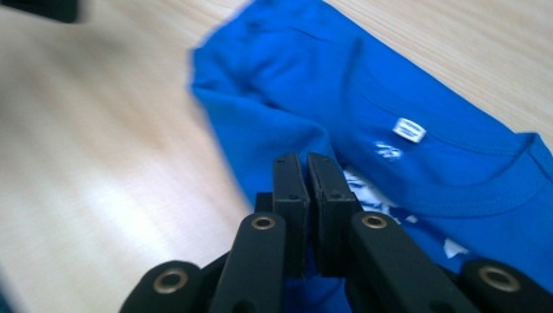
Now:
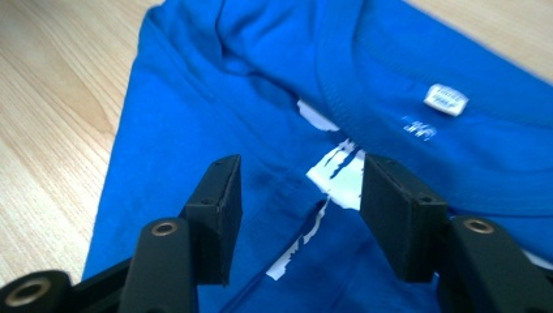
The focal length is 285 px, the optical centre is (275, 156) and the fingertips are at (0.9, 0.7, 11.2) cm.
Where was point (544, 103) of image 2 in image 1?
[484, 133]
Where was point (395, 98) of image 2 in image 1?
[372, 127]
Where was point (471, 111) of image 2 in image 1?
[429, 139]
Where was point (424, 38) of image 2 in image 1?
[399, 78]
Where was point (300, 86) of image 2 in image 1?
[305, 116]
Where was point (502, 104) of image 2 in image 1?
[453, 134]
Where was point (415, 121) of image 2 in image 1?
[385, 146]
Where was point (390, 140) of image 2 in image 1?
[366, 160]
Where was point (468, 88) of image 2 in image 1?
[429, 120]
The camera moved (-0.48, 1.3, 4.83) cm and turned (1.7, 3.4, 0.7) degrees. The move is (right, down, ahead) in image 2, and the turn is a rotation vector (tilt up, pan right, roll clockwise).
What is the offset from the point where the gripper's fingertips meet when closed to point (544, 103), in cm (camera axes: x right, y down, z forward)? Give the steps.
Match in image 1: (484, 133)
Lens distortion: small
Without the rotation = (484, 133) rotated by (-1.7, -3.4, -0.7) degrees = (458, 140)
Parallax in x = 458 - 544 = -86 px
Pixels from centre = 458 - 275 = 183 px
Depth = (focal length * move right - pixels from centre * move ahead) / parallax = (285 * (-0.48) - 183 * 4.83) / (-86) = (-136.8 - 883.89) / (-86) = -1020.69 / (-86) = 11.9 cm
Right of the camera = (x - centre x) * depth / focal length = (544 - 275) * 11.9 / 285 = 11.2 cm
Down from the camera = (y - centre y) * depth / focal length = (103 - 156) * 11.9 / 285 = -2.2 cm
From the fingertips = (right, down, depth) - fingertips = (11.2, -2.2, 11.9) - (0.9, 0.7, 11.2) = (10.3, -2.9, 0.7) cm
If I closed now, would that point be between the fingertips? no
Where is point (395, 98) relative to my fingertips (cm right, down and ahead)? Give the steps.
Match in image 1: (372, 127)
Lens distortion: small
Without the rotation = (372, 127) rotated by (-1.7, -3.4, -0.7) degrees = (353, 135)
Parallax in x = 353 - 395 = -42 px
Pixels from centre = 353 - 275 = 78 px
Depth = (focal length * move right - pixels from centre * move ahead) / parallax = (285 * (-0.48) - 78 * 4.83) / (-42) = (-136.8 - 376.74) / (-42) = -513.54 / (-42) = 12.2 cm
Right of the camera = (x - centre x) * depth / focal length = (395 - 275) * 12.2 / 285 = 5.1 cm
Down from the camera = (y - centre y) * depth / focal length = (98 - 156) * 12.2 / 285 = -2.5 cm
From the fingertips = (right, down, depth) - fingertips = (5.1, -2.5, 12.2) - (0.9, 0.7, 11.2) = (4.2, -3.2, 1.0) cm
If I closed now, would that point be between the fingertips? no
